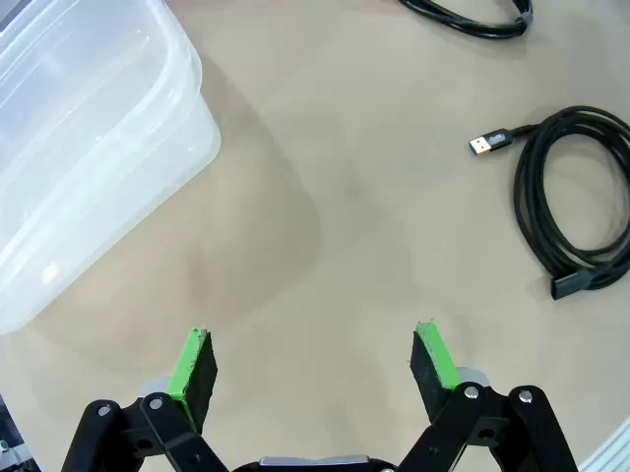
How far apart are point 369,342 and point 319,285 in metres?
0.053

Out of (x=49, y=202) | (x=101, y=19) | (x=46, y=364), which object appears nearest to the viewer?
(x=49, y=202)

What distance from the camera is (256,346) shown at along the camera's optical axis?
0.244m

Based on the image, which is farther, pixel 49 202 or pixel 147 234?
pixel 147 234

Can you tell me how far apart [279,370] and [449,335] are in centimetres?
12.2

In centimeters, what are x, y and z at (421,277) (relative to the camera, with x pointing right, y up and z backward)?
(7.4, -2.4, -23.6)

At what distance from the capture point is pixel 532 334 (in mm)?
222

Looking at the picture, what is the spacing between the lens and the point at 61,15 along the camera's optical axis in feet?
0.658

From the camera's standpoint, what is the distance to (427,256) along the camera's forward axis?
0.237 meters

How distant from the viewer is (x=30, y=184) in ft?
0.902

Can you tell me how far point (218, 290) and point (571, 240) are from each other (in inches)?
10.70

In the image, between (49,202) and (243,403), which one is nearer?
(49,202)

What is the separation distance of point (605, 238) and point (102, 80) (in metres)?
0.466

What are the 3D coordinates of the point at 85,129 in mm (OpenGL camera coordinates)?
(-211, 105, -270)

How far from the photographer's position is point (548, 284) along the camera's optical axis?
0.224 metres

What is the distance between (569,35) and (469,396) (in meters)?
0.354

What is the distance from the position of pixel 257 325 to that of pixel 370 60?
8.75 inches

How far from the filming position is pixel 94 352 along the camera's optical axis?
25.8cm

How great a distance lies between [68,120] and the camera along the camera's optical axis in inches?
10.74

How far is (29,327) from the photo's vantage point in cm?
27.0

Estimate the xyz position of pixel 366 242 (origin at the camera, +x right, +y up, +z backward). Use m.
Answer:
(0.036, 0.000, -0.243)

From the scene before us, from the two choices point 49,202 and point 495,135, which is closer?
point 49,202

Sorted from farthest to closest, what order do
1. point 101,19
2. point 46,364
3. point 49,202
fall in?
point 46,364
point 101,19
point 49,202
